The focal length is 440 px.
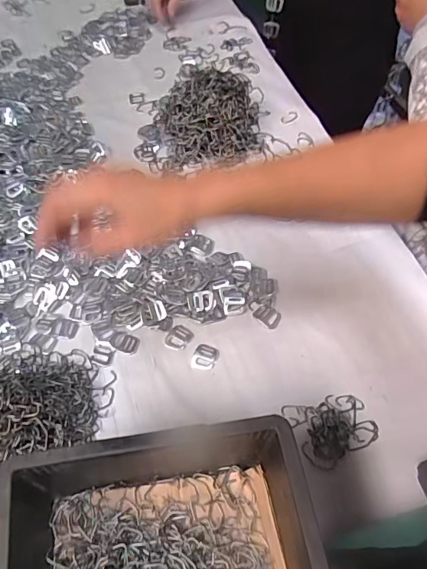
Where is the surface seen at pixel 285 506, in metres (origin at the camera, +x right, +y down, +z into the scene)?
(0.070, 0.214, 0.403)

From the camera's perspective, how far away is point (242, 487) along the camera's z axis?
0.425 meters

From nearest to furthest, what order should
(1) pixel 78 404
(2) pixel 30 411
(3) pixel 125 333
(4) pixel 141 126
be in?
(2) pixel 30 411 → (1) pixel 78 404 → (3) pixel 125 333 → (4) pixel 141 126

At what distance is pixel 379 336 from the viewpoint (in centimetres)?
56.4

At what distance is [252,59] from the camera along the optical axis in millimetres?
895

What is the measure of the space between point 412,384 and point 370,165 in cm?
29.1

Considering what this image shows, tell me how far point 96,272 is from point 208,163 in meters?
0.269

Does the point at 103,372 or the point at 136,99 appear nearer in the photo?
the point at 103,372

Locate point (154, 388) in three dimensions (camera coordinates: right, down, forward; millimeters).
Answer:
(-71, 125, 505)

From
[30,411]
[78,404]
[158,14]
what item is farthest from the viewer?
[158,14]

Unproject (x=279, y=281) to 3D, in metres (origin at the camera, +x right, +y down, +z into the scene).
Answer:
(0.088, -0.002, 0.604)

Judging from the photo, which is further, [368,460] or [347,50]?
[347,50]

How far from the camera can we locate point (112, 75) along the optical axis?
0.860m

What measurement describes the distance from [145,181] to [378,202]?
185 mm

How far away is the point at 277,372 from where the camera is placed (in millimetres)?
516

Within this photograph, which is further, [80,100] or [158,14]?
[158,14]

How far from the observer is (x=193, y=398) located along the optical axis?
0.500 meters

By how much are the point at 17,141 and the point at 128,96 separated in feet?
0.798

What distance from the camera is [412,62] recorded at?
24.63 inches

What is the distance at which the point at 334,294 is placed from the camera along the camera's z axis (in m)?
0.586

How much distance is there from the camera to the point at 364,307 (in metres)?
0.582

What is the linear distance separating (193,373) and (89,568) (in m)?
0.234

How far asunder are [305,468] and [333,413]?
74 millimetres
